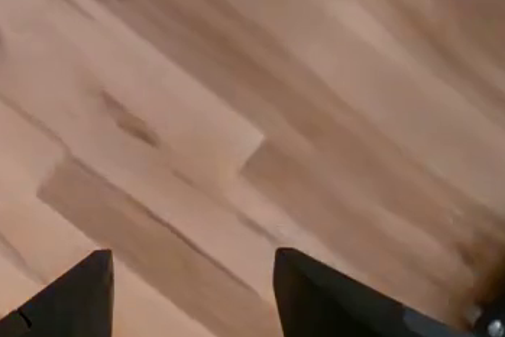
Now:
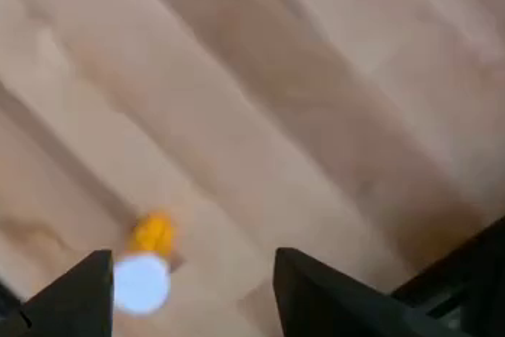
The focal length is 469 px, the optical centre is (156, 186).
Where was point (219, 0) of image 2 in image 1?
[191, 284]
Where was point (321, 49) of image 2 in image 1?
[265, 307]
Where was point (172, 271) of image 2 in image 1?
out of view
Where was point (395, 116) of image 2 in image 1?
out of view
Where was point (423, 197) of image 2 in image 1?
out of view
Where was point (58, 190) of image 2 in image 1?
out of view
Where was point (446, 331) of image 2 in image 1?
on the gripper
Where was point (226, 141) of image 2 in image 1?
out of view
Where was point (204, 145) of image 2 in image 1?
out of view
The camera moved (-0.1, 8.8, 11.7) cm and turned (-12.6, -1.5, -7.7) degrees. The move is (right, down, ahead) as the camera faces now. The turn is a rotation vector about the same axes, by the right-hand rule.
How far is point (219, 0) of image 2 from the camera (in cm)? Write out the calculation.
Match in image 1: (191, 284)
Lens distortion: small
Without the rotation = (191, 284) rotated by (12.6, 1.5, 7.7) degrees = (196, 184)
Parallax in y = 184 - 0 = 184 px
Pixels from centre = 184 - 186 = -2 px
Depth = (focal length * move down - pixels from centre * move ahead) / parallax = (469 * 8.8 - (-2) * 11.7) / 184 = (4127.2 - (-23.4)) / 184 = 4150.6 / 184 = 22.6 cm
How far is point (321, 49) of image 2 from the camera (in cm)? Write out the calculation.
Match in image 1: (265, 307)
Lens distortion: small
Without the rotation = (265, 307) rotated by (12.6, 1.5, 7.7) degrees = (264, 216)
Parallax in y = 216 - 49 = 167 px
Pixels from centre = 216 - 186 = 30 px
Depth = (focal length * move down - pixels from centre * move ahead) / parallax = (469 * 8.8 - 30 * 11.7) / 167 = (4127.2 - 351) / 167 = 3776.2 / 167 = 22.6 cm
